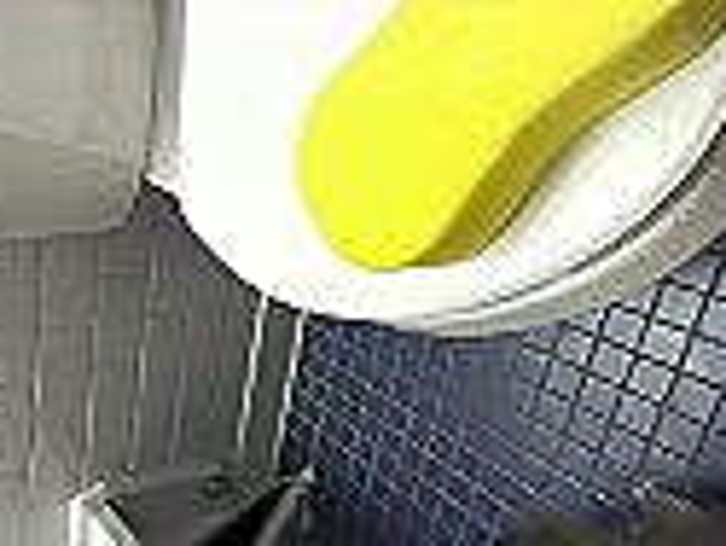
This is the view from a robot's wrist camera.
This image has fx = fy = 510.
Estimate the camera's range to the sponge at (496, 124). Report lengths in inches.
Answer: 9.4 inches or so.
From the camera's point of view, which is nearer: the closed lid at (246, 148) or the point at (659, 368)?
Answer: Looks like the closed lid at (246, 148).
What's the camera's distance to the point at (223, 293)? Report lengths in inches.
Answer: About 38.9 inches from the camera.
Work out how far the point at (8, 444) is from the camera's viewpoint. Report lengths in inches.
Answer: Its depth is about 31.5 inches.
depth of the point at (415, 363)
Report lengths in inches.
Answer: Maybe 36.1 inches.
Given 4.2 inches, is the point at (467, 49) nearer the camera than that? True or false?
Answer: False.
